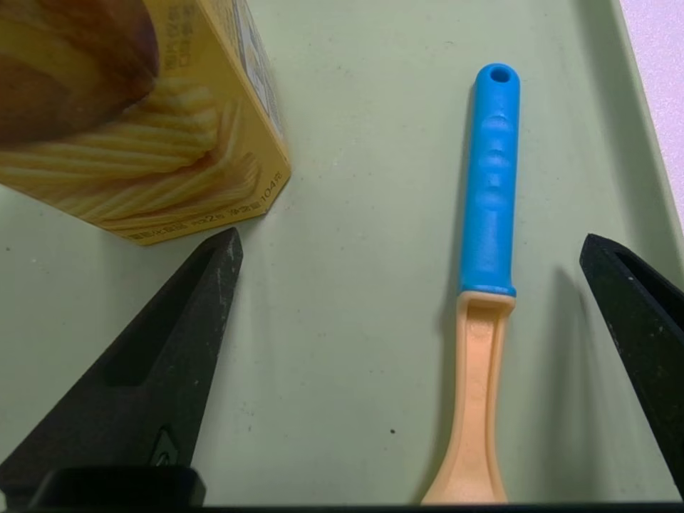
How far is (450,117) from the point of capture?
5.72 inches

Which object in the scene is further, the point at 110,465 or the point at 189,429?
the point at 189,429

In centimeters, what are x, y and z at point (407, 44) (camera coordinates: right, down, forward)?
(2.2, -7.1, 15.2)

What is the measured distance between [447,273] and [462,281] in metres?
0.014

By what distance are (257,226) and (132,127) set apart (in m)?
0.062

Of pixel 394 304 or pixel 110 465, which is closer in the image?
pixel 110 465

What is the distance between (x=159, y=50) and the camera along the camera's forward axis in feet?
0.234

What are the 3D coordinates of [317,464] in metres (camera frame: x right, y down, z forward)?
(-0.007, 0.057, 0.126)

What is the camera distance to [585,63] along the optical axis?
14.5 cm

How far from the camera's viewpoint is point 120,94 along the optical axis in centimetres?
7.5

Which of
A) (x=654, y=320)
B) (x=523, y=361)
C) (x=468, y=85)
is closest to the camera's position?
(x=654, y=320)

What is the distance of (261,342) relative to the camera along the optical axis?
13.5 cm

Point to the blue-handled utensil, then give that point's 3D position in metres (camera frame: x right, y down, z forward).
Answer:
[490, 185], at (0.042, -0.020, 0.126)

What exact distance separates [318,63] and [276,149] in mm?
46

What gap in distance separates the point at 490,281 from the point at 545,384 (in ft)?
0.119

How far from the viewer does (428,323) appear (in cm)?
13.2

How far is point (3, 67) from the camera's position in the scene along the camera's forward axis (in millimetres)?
64

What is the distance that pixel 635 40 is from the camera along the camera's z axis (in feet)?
0.484
